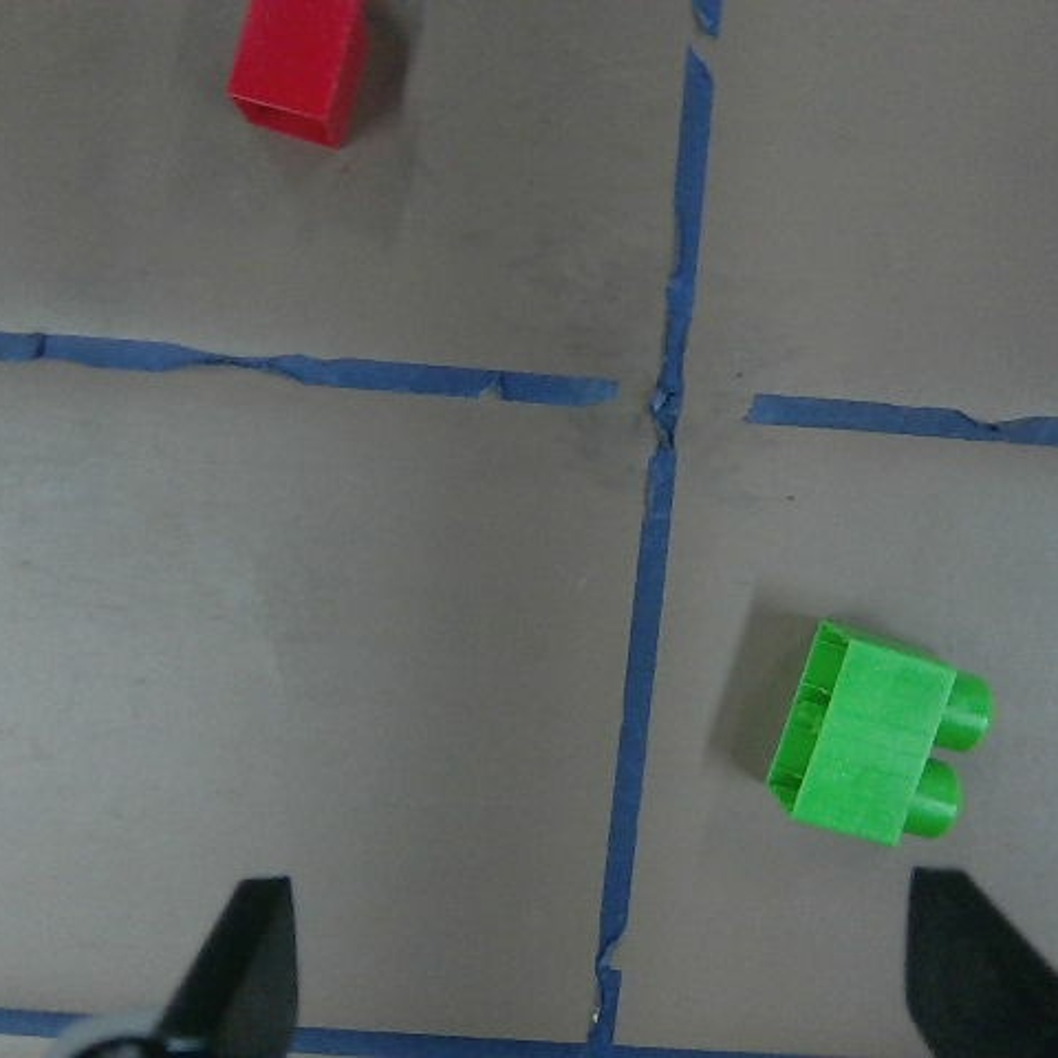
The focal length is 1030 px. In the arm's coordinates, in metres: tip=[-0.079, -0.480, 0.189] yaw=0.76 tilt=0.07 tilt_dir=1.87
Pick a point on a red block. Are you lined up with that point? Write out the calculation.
Red block: at (303, 49)
Where the gripper would land: (538, 667)
Offset right in the picture ≈ -0.068 m
Offset up in the picture ≈ 0.197 m
Picture right, in the arm's axes = (cos(yaw), sin(yaw)) = (cos(0.76), sin(0.76)) = (0.725, 0.689)
Picture up, in the arm's axes = (-sin(yaw), cos(yaw)) = (-0.689, 0.725)
Move = offset right * picture right + offset up * picture up = -0.068 * (0.725, 0.689) + 0.197 * (-0.689, 0.725) = (-0.185, 0.096) m
Target = tip + move = (-0.079, -0.480) + (-0.185, 0.096) = (-0.264, -0.384) m
Distance to move = sqrt((-0.185)^2 + 0.096^2) = 0.208 m
Lined up (within 0.02 m)? 0.208 >= 0.02, so no
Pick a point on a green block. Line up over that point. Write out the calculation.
Green block: at (856, 770)
Where the gripper would land: (538, 667)
Offset right in the picture ≈ 0.101 m
Offset up in the picture ≈ -0.030 m
Picture right, in the arm's axes = (cos(yaw), sin(yaw)) = (cos(0.76), sin(0.76)) = (0.725, 0.689)
Picture up, in the arm's axes = (-sin(yaw), cos(yaw)) = (-0.689, 0.725)
Move = offset right * picture right + offset up * picture up = 0.101 * (0.725, 0.689) + (-0.030) * (-0.689, 0.725) = (0.094, 0.048) m
Target = tip + move = (-0.079, -0.480) + (0.094, 0.048) = (0.015, -0.432) m
Distance to move = sqrt(0.094^2 + 0.048^2) = 0.106 m
Lined up already (within 0.02 m)? 0.106 >= 0.02, so no
